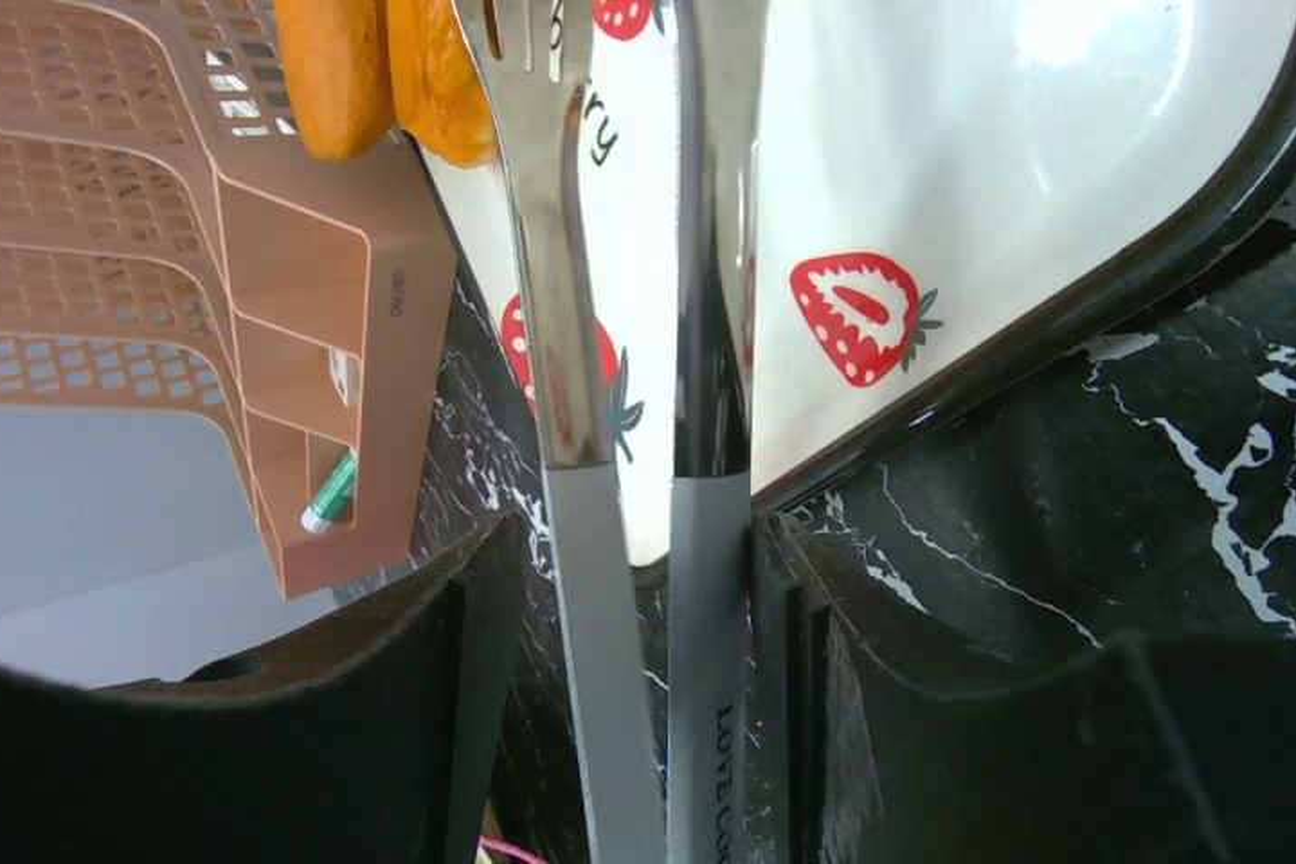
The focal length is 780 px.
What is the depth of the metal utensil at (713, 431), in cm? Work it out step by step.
Real span ≈ 1.2 cm
Opposite edges: (675, 431), (747, 432)
Span in pixels = √((747 − 675)² + (432 − 431)²) = 72 px
Depth = focal length × real span ÷ span in pixels = 780 × 1.2 ÷ 72 = 13.0 cm
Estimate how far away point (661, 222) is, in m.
0.230
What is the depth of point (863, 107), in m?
0.164
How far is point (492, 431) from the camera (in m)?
0.386
